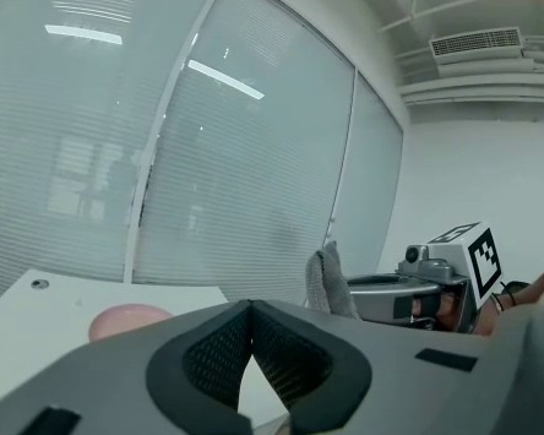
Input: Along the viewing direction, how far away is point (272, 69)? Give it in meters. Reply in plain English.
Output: The estimated depth of point (272, 69) from the camera is 0.78m.
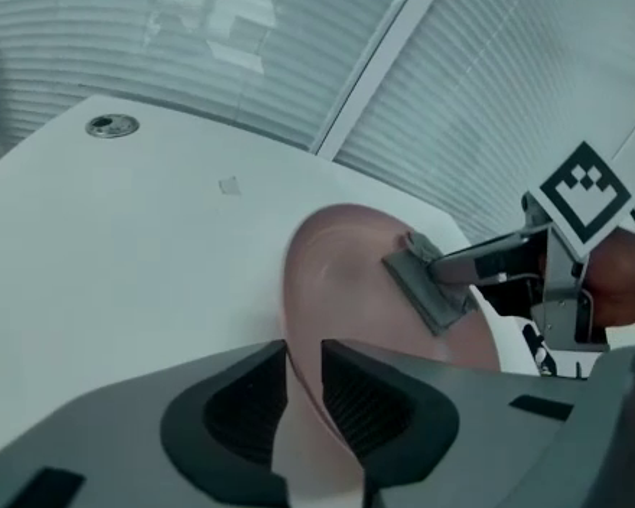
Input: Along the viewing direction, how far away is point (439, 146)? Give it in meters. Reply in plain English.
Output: The estimated depth of point (439, 146) from the camera is 0.39m.
